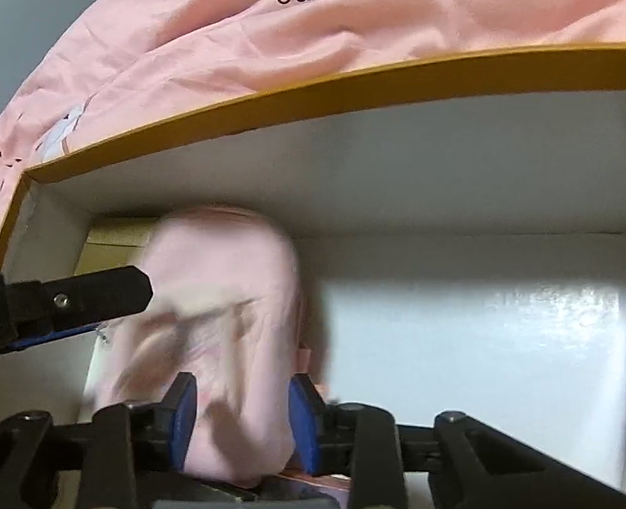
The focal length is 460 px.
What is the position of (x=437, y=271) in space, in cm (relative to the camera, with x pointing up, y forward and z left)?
(-0.8, 21.3, -5.8)

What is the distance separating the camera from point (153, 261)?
221 millimetres

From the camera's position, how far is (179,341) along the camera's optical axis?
196 millimetres

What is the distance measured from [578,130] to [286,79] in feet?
0.75

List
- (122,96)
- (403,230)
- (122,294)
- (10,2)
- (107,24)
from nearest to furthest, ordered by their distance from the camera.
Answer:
(122,294)
(403,230)
(122,96)
(107,24)
(10,2)

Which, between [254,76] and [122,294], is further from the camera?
[254,76]

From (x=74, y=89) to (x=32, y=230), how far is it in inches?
11.78

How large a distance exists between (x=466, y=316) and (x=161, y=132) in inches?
5.82

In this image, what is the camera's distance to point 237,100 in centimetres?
14.5

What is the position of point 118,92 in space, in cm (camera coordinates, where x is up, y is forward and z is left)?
(14.2, 36.3, 16.2)

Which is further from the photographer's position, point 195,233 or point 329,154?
point 195,233

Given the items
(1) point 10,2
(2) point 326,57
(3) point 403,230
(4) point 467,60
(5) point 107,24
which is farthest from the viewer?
(1) point 10,2

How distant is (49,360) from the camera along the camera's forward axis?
0.24 m

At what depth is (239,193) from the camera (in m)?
0.21

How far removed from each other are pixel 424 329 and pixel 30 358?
210 mm

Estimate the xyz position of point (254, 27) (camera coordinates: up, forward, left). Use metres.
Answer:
(0.181, 0.342, 0.041)

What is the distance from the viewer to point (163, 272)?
0.22 m

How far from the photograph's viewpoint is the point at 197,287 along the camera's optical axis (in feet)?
0.67

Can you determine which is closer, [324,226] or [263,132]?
[263,132]

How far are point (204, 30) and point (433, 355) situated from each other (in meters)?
0.33

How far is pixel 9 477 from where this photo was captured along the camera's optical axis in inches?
2.18

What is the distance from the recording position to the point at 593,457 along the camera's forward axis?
15.2cm

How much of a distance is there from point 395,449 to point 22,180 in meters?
0.24
